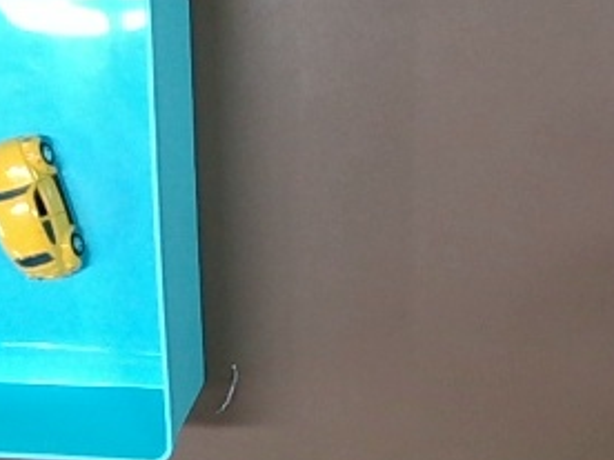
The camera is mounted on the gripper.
| direct distance the bin at (170, 210)–the point at (90, 363) | 7.3 inches |
| real distance the point at (450, 365) to the point at (283, 178) | 7.3 inches |
| camera depth of the point at (392, 290) | 25.1 inches |
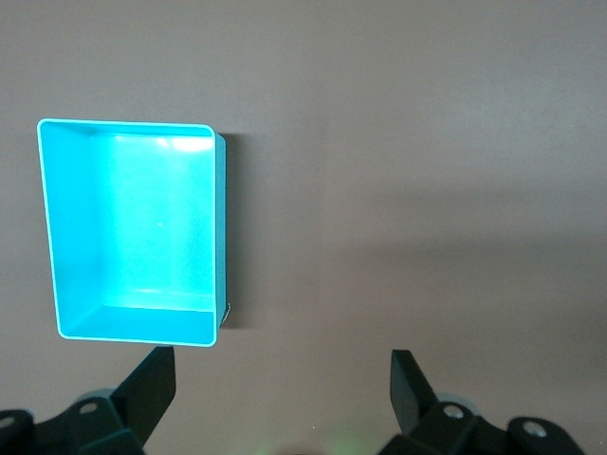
| direct distance the point at (538, 156)–the turquoise bin at (134, 233) | 26.5 inches |
| real distance the point at (390, 60) to the point at (171, 150) | 14.6 inches |
| camera depth of the turquoise bin at (134, 233) | 24.3 inches |
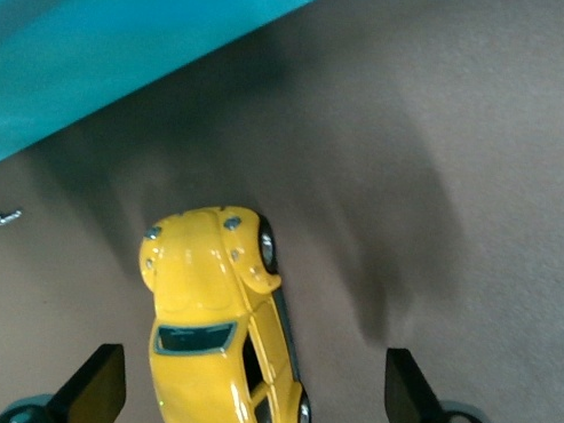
| direct distance the yellow beetle car at (220, 336)–the point at (229, 308) | 0.4 inches |
| real distance the point at (344, 330) to the turquoise bin at (86, 40) | 5.0 inches |
| camera depth of the point at (255, 138) | 6.2 inches |
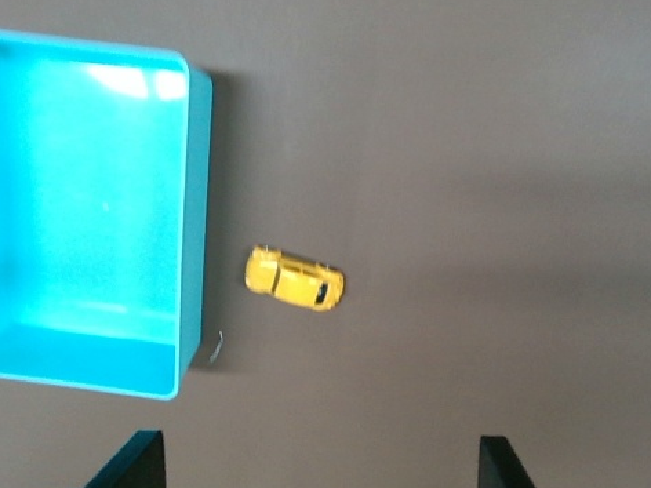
| direct distance the car at (295, 279)–the point at (334, 463) | 9.9 inches |
| real distance the point at (328, 366) to the bin at (193, 203) | 9.5 inches |
| camera depth of the car at (295, 279) | 21.9 inches |
